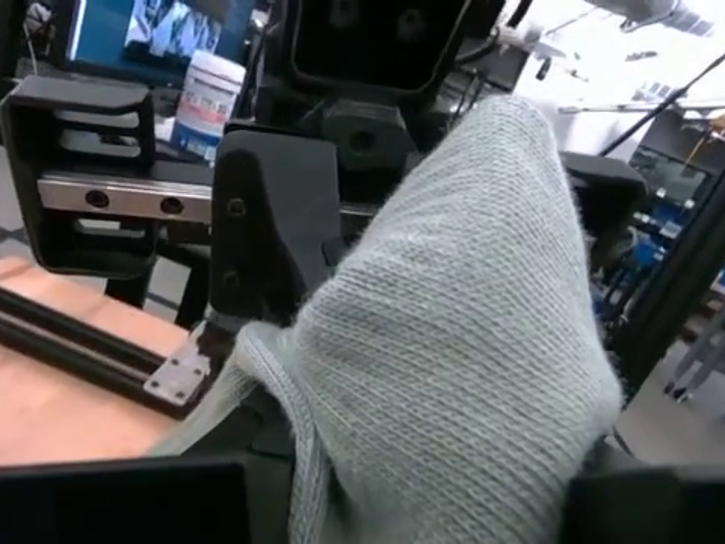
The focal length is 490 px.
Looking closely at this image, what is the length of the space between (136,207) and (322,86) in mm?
71

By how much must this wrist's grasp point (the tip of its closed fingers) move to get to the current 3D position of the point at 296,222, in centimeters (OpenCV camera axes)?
(-2.1, -3.4, 2.6)

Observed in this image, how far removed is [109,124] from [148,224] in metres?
0.033

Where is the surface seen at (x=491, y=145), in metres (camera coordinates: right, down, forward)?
(0.020, -0.019, 0.077)

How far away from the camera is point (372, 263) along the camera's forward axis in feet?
0.230

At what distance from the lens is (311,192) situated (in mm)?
142

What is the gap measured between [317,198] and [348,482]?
0.298 feet

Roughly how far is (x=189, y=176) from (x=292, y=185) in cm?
4.1

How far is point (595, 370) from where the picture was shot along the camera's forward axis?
2.66 inches

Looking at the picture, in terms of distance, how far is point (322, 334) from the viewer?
7.1cm

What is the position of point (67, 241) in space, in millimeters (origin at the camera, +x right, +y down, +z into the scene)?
(-99, -10, 157)

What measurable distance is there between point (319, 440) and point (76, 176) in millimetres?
122

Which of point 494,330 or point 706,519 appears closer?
point 706,519

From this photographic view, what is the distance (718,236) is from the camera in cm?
45.0

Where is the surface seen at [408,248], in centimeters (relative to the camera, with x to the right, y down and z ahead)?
(0.6, -0.3, 7.0)

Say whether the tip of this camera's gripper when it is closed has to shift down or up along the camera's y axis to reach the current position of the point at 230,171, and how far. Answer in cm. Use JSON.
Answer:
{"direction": "up", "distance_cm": 4.9}

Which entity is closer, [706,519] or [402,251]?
[706,519]

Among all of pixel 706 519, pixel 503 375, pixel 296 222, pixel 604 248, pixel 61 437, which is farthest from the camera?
pixel 61 437

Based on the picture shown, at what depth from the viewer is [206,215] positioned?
0.156 meters

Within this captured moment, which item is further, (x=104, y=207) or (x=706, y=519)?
(x=104, y=207)

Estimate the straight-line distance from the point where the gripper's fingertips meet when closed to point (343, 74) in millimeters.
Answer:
95

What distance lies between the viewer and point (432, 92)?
158 mm

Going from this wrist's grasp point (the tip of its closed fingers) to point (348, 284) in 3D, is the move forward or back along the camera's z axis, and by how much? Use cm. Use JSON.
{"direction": "back", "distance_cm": 4.0}

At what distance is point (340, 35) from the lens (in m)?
0.147

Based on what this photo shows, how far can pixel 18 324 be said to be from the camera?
0.573 metres

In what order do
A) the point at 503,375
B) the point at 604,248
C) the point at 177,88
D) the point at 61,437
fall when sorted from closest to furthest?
the point at 503,375 → the point at 604,248 → the point at 61,437 → the point at 177,88

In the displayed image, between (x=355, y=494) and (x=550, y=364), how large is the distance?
3.1 cm
